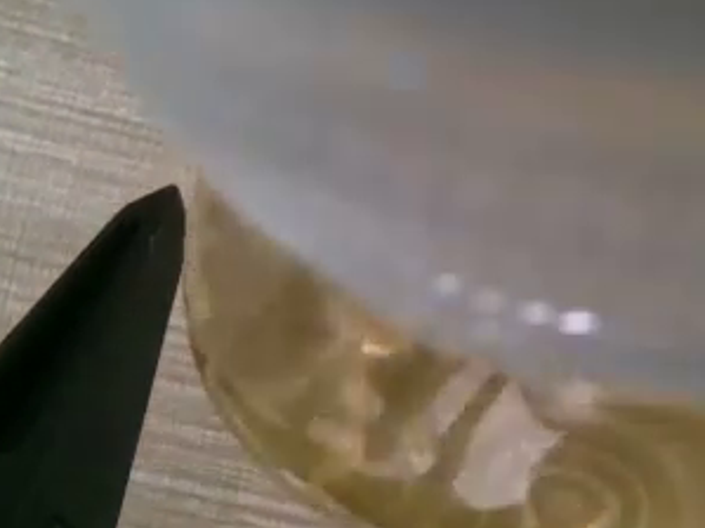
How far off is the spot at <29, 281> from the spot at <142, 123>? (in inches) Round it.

about 2in

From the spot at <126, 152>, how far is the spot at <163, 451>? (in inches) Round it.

about 3in

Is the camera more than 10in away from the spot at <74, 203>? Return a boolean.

false

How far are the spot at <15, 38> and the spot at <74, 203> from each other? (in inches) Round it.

about 2in

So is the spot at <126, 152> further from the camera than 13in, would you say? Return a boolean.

false

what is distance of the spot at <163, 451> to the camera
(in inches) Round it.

about 7in

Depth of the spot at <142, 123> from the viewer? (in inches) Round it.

about 8in

